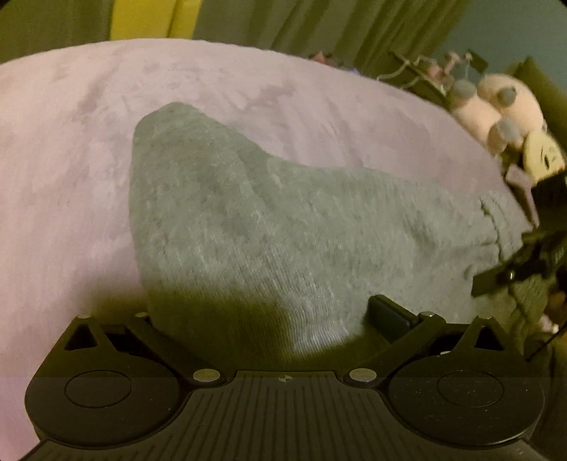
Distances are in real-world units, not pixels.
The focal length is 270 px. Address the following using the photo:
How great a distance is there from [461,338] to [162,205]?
141 mm

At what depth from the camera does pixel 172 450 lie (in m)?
0.036

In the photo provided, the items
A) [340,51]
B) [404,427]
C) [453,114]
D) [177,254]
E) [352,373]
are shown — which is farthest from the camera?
[340,51]

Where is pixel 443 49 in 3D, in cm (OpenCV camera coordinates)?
(109.1, -127.9, 119.4)

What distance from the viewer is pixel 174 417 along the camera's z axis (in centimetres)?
4.5

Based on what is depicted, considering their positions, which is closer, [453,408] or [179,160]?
[453,408]

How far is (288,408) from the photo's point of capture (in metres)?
0.051

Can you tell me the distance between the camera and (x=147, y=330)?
0.081m

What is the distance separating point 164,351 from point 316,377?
1.86 inches

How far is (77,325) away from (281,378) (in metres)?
0.078

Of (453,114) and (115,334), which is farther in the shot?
(453,114)

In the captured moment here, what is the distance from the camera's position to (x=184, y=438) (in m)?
0.040

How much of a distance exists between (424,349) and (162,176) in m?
0.141

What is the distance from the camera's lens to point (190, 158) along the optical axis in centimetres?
12.9

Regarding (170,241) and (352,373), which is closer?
(352,373)

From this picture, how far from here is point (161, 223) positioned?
0.118 m

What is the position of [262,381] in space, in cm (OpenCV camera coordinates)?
(-0.5, 3.7, 6.1)

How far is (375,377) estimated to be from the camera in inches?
2.39

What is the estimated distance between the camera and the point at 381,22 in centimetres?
103.4

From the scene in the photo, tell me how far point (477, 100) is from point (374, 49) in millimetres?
779

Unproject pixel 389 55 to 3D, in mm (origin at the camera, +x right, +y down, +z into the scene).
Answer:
(654, -1116, 1239)

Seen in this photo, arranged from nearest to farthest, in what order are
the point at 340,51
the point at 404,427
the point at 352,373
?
the point at 404,427
the point at 352,373
the point at 340,51
